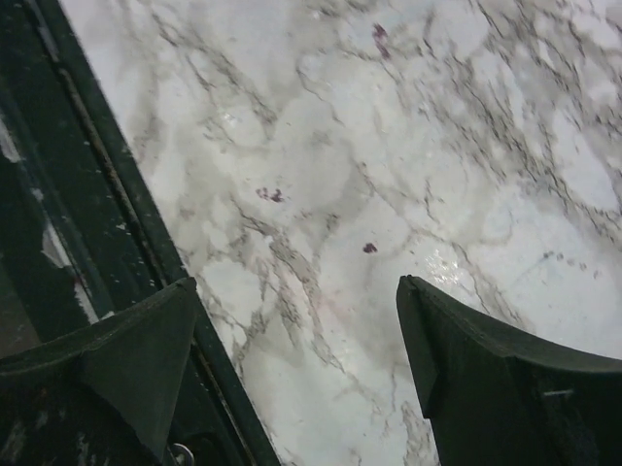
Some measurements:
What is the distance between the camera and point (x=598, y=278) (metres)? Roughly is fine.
Depth: 0.26 m.
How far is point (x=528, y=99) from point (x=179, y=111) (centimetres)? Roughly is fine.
roughly 25 cm
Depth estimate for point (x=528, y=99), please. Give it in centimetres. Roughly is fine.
Point (x=528, y=99) sits about 25 cm away.
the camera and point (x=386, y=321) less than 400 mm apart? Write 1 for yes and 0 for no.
1
